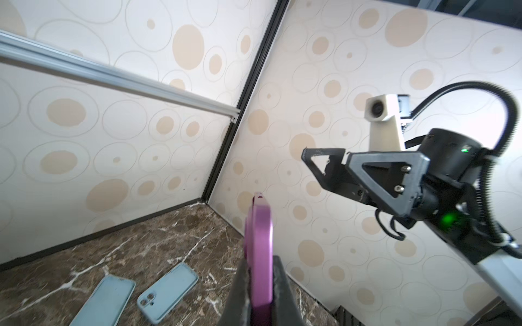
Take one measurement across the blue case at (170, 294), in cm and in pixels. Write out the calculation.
True size ≈ 7.8 cm
Opposite edges: (156, 281), (178, 302)
Apparent size = √((178 - 156)² + (302 - 281)²) = 30 px
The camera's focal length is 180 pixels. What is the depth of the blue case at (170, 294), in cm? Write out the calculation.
Distance from the camera = focal length · true size / apparent size = 180 · 7.8 / 30 = 46.8 cm
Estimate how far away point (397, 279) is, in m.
0.615
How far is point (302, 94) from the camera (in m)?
0.702
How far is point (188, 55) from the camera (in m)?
0.516
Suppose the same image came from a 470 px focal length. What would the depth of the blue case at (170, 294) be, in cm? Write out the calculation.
Distance from the camera = focal length · true size / apparent size = 470 · 7.8 / 30 = 122.2 cm
